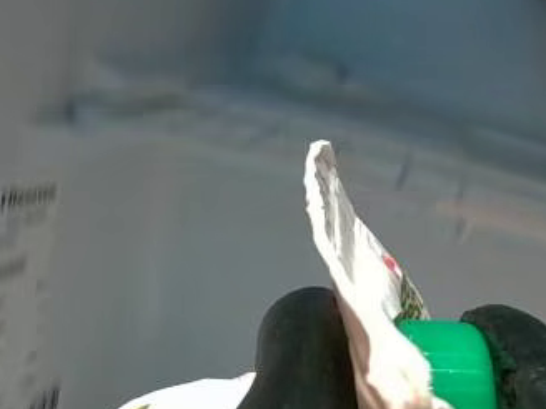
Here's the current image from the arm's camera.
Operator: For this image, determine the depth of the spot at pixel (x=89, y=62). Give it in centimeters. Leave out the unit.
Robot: 24.7
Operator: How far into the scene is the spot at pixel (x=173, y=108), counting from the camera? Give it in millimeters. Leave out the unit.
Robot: 287
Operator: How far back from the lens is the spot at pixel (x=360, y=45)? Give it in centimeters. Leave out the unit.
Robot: 44.5
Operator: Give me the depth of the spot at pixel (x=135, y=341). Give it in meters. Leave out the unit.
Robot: 0.344
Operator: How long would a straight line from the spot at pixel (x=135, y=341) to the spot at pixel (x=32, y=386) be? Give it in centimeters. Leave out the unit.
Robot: 8.1
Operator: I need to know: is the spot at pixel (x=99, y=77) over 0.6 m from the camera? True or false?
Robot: False
